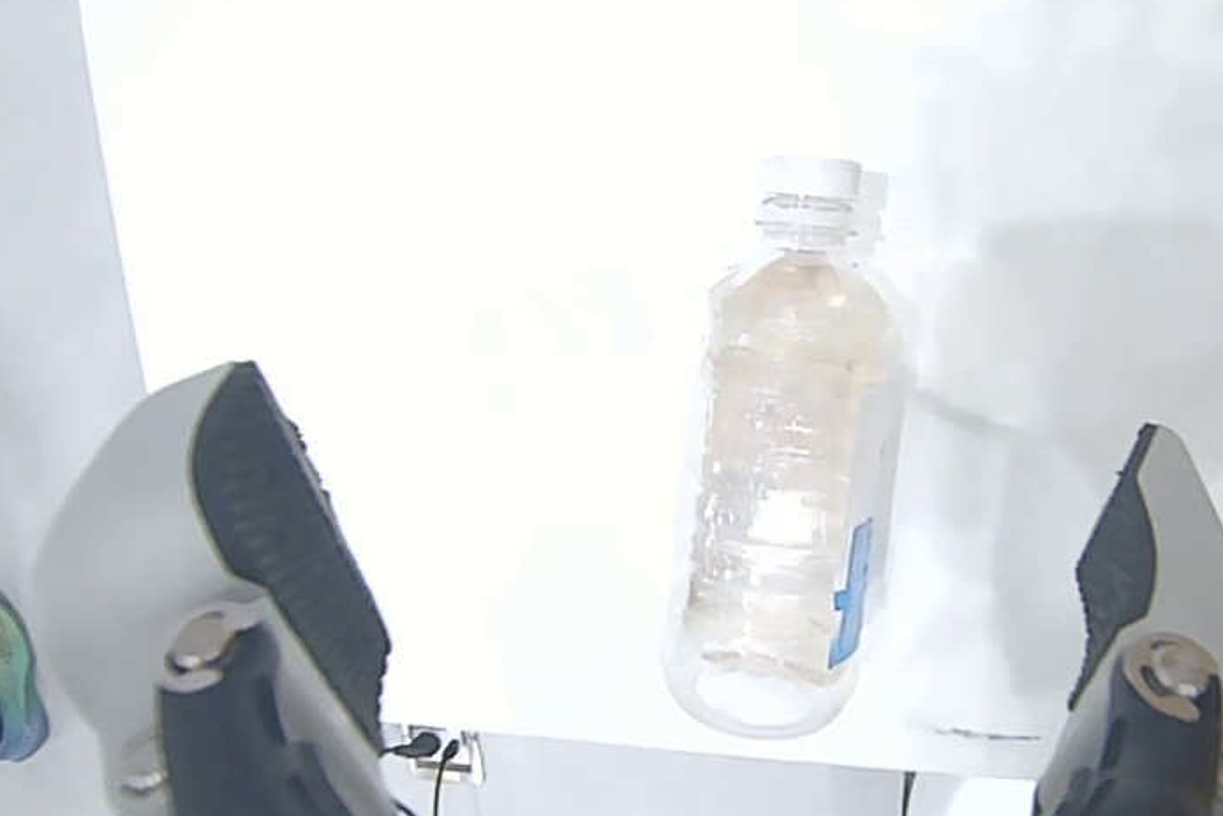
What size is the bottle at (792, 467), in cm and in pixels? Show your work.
Physical span ≈ 18.1 cm
Endpoints: (757, 736), (832, 161)
Span in the image = sqrt((832 - 757)^2 + (736 - 161)^2) = 580 px
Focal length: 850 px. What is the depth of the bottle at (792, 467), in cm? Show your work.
Distance = focal length * physical span / span in the image = 850 * 18.1 / 580 = 26.5 cm
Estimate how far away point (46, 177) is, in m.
1.119
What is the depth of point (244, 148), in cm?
33.9
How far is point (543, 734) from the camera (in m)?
0.360
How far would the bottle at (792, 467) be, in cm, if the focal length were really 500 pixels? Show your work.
Distance = focal length * physical span / span in the image = 500 * 18.1 / 580 = 15.6 cm
